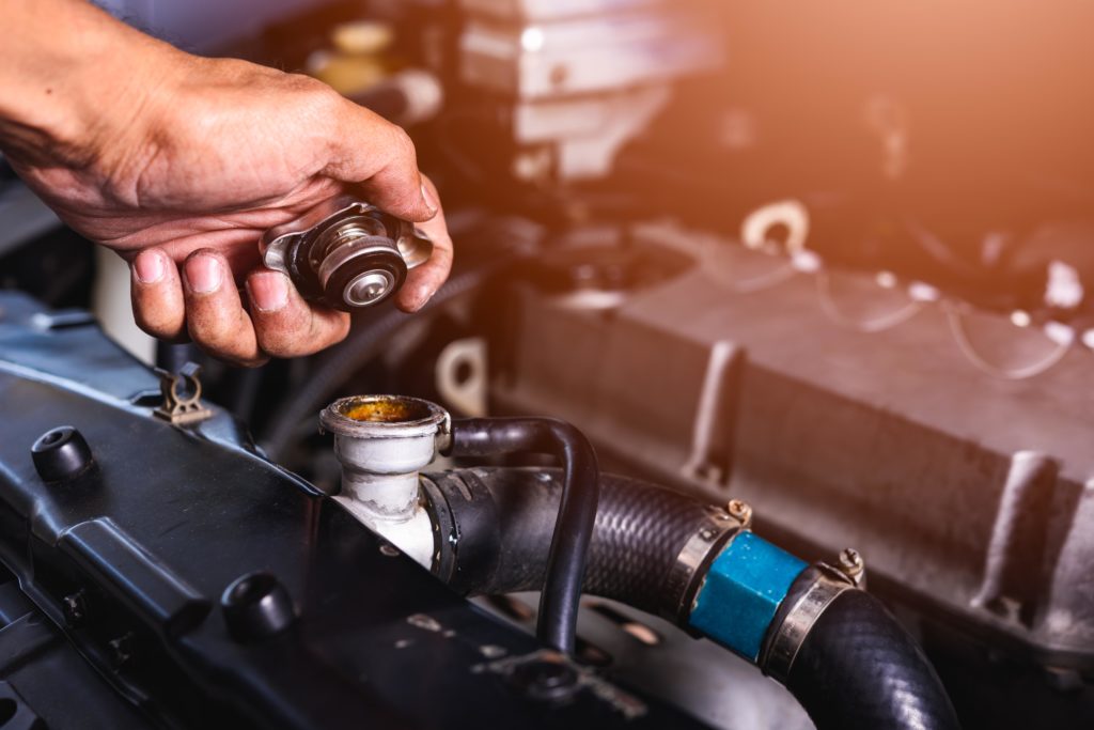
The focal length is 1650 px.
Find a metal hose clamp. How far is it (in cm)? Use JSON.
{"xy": [802, 621], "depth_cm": 60.2}
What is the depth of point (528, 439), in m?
0.624
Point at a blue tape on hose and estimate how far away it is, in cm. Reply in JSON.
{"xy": [744, 593], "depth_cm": 61.0}
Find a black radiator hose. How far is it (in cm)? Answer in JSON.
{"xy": [528, 531], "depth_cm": 63.7}
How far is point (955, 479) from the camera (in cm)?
74.2
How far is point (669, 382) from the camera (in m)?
0.871
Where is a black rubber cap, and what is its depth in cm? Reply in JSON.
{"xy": [258, 606], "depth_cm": 53.5}
